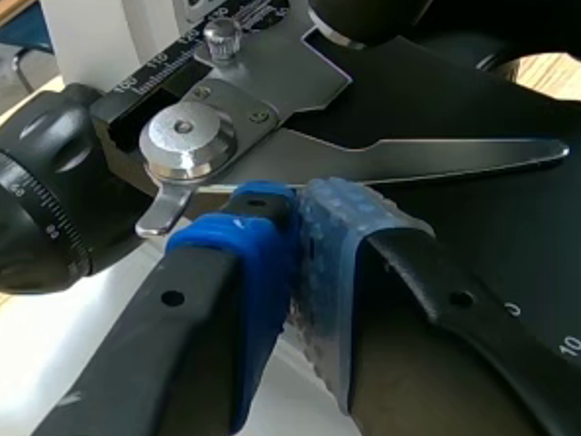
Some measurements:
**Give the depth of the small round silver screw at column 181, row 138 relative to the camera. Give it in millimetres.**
139 mm.

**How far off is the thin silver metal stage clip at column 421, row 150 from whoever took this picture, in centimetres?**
14.3 cm.

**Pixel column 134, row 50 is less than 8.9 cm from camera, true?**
No.

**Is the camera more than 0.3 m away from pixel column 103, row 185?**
No.

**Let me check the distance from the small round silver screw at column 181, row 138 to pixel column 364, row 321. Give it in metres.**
0.051 m.

